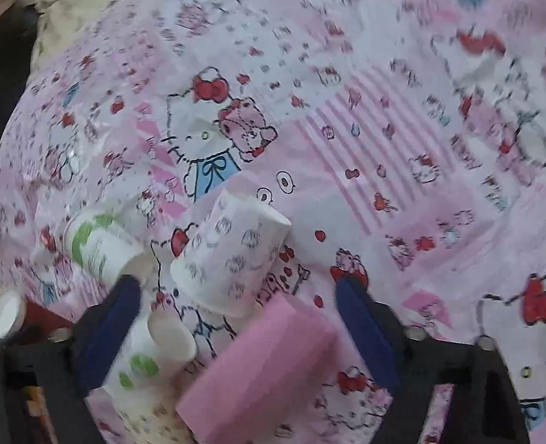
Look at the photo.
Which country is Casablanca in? Casablanca is in Morocco.
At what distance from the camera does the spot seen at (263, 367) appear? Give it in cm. 15.4 centimetres
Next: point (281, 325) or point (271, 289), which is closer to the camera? Point (281, 325)
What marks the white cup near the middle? It has a repeating pattern of small, pale grey or purplish shapes.
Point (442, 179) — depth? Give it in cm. 15.9 centimetres
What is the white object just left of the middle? A patterned paper cup, upside down
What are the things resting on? A patterned fabric, like a bedsheet
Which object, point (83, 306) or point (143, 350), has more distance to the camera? Point (83, 306)
